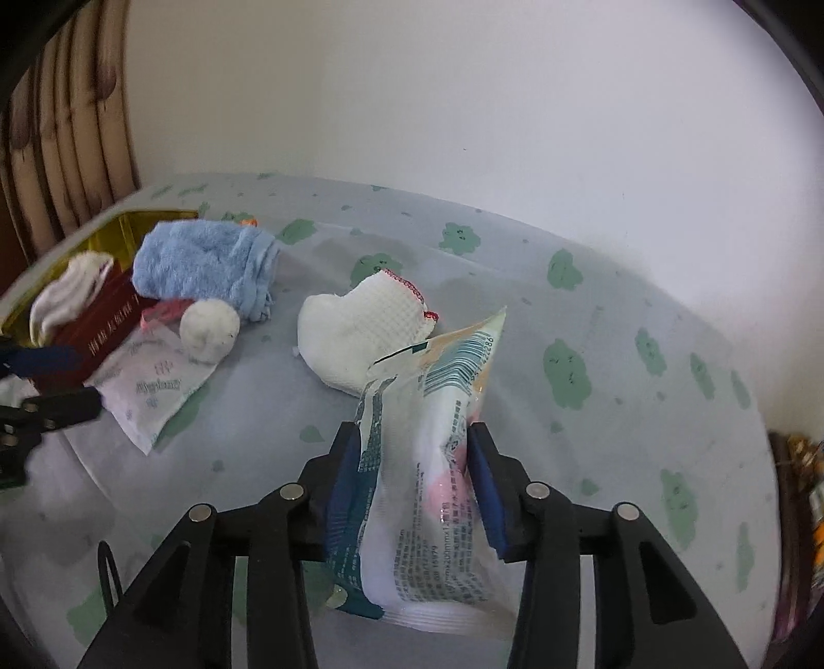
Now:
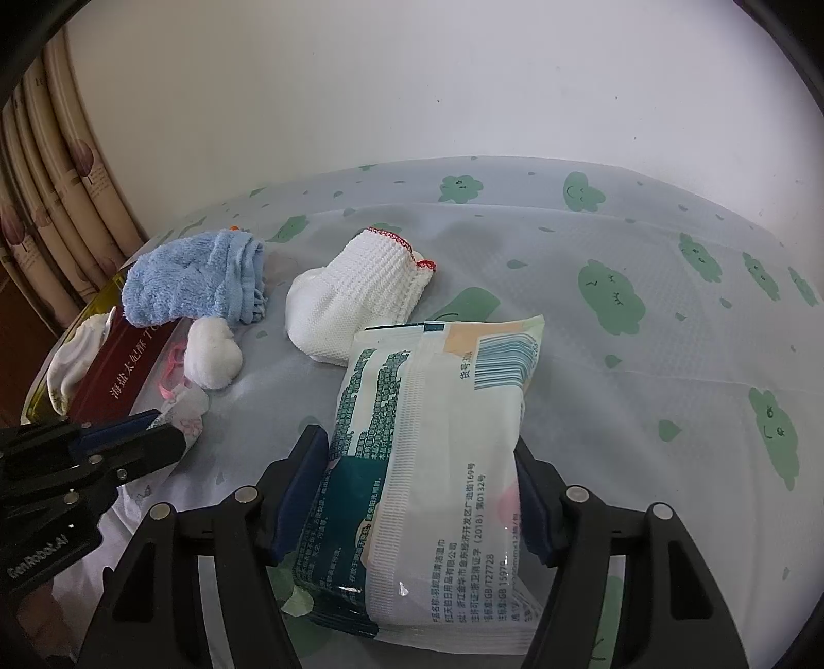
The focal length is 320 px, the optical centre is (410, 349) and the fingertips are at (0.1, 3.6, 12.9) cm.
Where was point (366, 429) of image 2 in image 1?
[366, 448]
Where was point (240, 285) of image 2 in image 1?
[255, 285]
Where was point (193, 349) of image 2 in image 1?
[189, 324]
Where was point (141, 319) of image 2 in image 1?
[149, 290]
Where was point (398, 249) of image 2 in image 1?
[413, 300]
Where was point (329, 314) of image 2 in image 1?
[346, 347]
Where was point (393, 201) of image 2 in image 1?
[398, 235]
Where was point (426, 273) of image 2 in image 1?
[430, 323]
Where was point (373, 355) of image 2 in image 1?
[374, 384]
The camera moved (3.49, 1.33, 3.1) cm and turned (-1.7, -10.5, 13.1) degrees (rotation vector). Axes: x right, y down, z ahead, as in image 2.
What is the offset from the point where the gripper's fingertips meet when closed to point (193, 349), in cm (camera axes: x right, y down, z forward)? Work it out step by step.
Match in image 1: (189, 324)
Lens distortion: too large to triangulate
Estimated depth ≈ 15.5 cm
Right of the camera ≈ -12.7 cm
Down from the camera ≈ 0.0 cm
Offset = (right, down, depth) − fingertips = (-12.7, 0.0, 15.5) − (0.1, 3.6, 12.9) = (-12.8, -3.6, 2.6) cm
Would closing now pinch that exact spot? no
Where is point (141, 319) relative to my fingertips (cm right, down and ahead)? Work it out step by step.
Match in image 1: (149, 290)
Lens distortion: too large to triangulate
Estimated depth ≈ 16.5 cm
Right of the camera ≈ -19.1 cm
Down from the camera ≈ -2.1 cm
Offset = (right, down, depth) − fingertips = (-19.1, -2.1, 16.5) − (0.1, 3.6, 12.9) = (-19.2, -5.7, 3.6) cm
Would closing now pinch that exact spot? no
